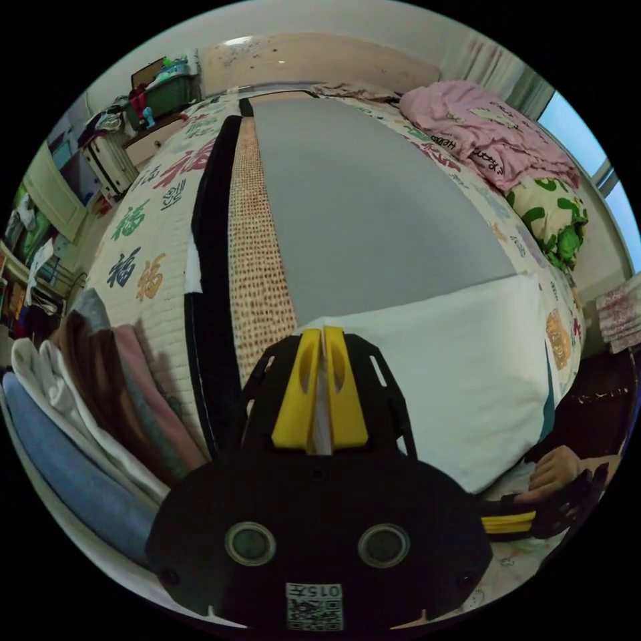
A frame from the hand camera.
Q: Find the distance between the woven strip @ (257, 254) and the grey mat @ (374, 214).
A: 23.6 cm
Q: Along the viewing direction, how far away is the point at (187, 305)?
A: 24.4 cm
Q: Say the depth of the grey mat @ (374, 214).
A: 32.4 cm
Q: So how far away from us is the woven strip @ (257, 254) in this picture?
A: 28.3 cm
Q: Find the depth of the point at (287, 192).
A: 32.5 cm
